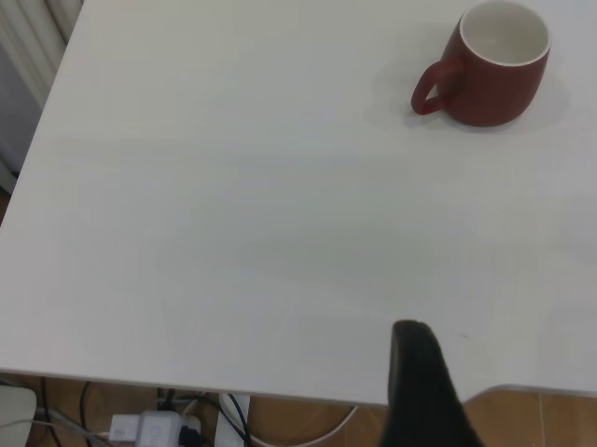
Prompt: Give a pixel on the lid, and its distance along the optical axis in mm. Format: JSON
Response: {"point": null, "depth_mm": null}

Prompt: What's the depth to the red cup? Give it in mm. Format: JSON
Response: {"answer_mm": 492}

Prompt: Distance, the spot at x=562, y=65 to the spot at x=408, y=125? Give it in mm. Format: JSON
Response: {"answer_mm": 180}

